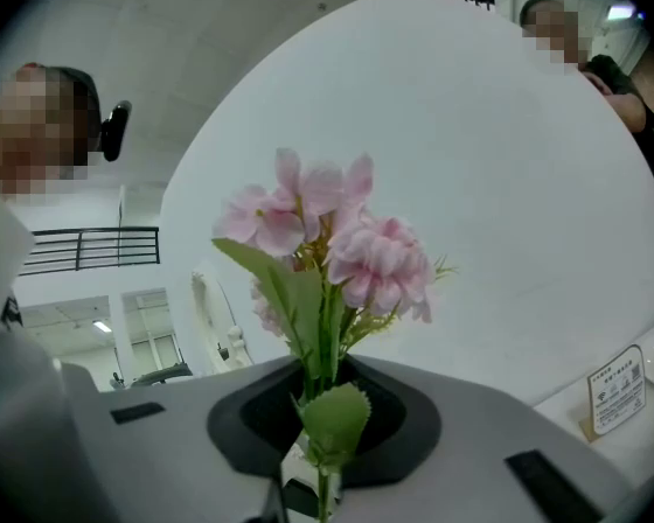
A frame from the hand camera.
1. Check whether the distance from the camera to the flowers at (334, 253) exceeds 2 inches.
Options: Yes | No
Yes
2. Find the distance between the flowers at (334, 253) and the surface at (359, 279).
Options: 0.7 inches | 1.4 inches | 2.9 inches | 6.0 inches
0.7 inches
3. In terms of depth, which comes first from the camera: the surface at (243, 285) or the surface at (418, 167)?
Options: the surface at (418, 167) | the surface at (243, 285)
the surface at (418, 167)
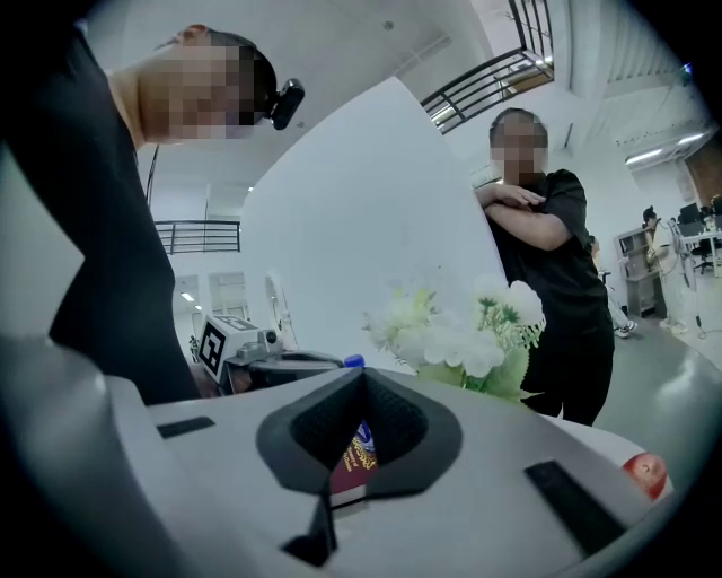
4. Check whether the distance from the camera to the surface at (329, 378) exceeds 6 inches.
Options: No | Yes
No
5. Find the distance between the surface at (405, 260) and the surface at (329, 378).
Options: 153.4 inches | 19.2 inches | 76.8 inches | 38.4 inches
19.2 inches
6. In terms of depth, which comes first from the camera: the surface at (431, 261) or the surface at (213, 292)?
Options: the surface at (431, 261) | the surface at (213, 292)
the surface at (431, 261)
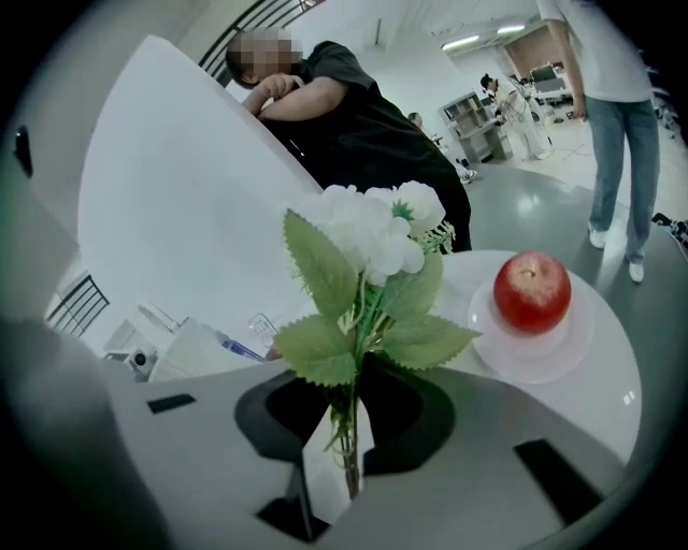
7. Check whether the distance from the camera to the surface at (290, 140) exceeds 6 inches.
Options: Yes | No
Yes
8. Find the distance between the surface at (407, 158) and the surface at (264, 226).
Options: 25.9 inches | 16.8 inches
16.8 inches
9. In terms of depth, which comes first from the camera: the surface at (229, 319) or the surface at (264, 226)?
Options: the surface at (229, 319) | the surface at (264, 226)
the surface at (264, 226)
